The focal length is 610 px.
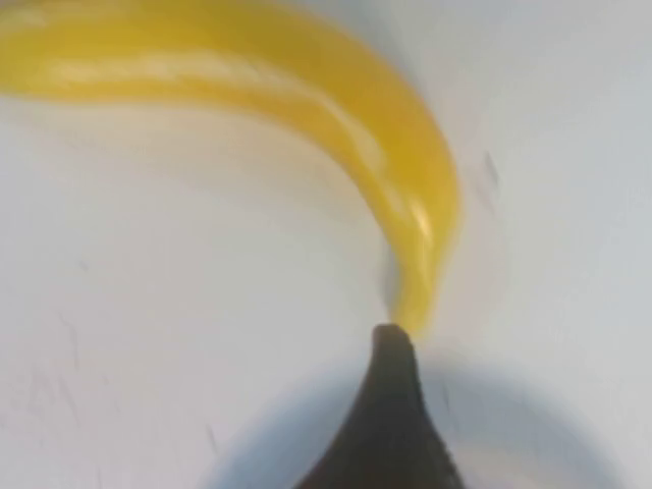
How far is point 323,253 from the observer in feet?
0.735

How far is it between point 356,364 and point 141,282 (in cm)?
8.3

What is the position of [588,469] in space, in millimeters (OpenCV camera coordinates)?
(101, 82, 232)

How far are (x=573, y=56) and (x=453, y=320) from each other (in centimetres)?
10.9

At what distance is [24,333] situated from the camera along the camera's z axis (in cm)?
21.4

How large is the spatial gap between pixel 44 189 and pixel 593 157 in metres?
0.201

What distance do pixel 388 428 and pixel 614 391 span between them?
191 mm

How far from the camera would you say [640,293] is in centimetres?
23.7

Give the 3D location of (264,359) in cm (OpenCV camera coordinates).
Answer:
(-1.9, 3.9, 22.1)

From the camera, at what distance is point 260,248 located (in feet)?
0.729

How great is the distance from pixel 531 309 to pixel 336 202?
0.275ft

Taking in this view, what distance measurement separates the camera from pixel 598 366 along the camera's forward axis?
0.771 ft

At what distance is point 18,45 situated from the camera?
207 mm

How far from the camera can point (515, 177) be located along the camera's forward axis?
0.760 ft

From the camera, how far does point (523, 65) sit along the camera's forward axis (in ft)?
0.759

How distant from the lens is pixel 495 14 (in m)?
0.230

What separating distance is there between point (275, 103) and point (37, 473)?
0.499 ft

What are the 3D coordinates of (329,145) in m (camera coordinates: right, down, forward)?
(0.004, -0.038, 0.218)
